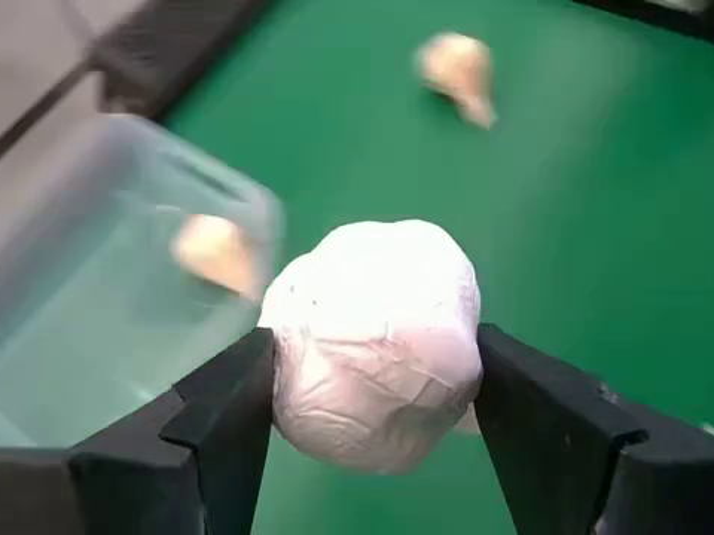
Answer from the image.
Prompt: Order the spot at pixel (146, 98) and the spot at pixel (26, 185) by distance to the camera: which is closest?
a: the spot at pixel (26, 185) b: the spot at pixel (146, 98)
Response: a

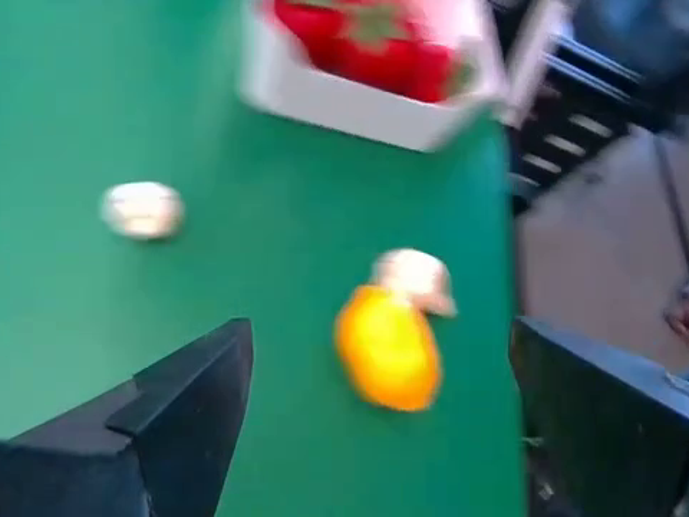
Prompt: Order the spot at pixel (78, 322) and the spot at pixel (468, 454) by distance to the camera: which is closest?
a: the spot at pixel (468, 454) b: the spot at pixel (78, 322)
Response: b

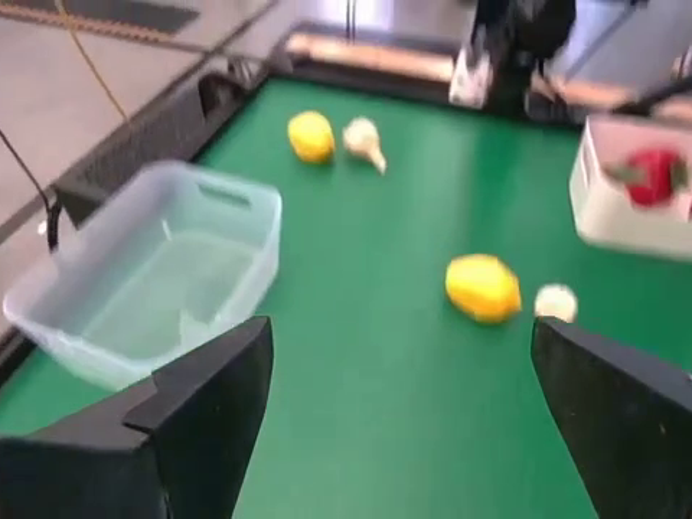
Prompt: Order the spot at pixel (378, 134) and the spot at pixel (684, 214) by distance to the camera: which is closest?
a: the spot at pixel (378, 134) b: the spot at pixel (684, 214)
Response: b

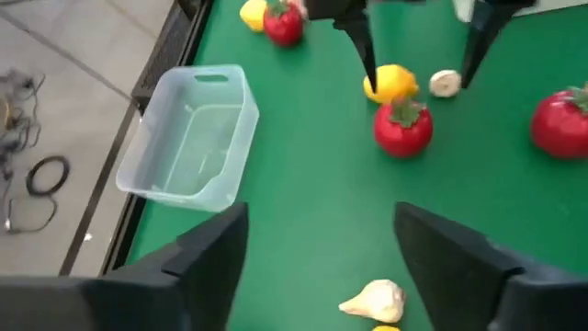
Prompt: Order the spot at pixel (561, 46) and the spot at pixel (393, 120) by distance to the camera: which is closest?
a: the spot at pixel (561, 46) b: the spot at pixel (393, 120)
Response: b

